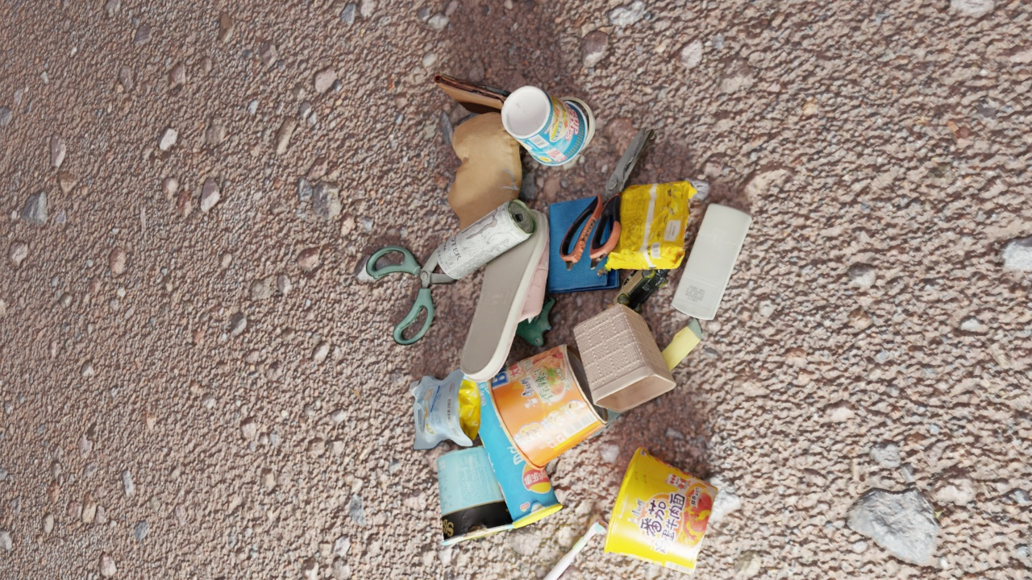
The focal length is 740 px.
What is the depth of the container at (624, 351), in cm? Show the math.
Edge pixels: (595, 315), (640, 405)
Physical size across the view ≈ 13.1 cm
Size in the image = √((640 - 595)² + (405 - 315)²) = 101 px
Distance from the camera = focal length × physical size / size in the image = 740 × 13.1 / 101 = 96.0 cm
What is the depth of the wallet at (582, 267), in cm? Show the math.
Edge pixels: (583, 198), (583, 291)
Physical size across the view ≈ 13.1 cm
Size in the image = 291 - 198 = 93 px
Distance from the camera = focal length × physical size / size in the image = 740 × 13.1 / 93 = 104.2 cm
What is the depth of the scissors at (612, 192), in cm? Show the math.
Edge pixels: (653, 130), (561, 258)
Physical size across the view ≈ 21.2 cm
Size in the image = √((653 - 561)² + (258 - 130)²) = 158 px
Distance from the camera = focal length × physical size / size in the image = 740 × 21.2 / 158 = 99.3 cm
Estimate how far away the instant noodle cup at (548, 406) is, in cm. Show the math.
Edge pixels: (524, 358), (570, 448)
Physical size across the view ≈ 13.5 cm
Size in the image = √((570 - 524)² + (448 - 358)²) = 101 px
Distance from the camera = focal length × physical size / size in the image = 740 × 13.5 / 101 = 98.9 cm
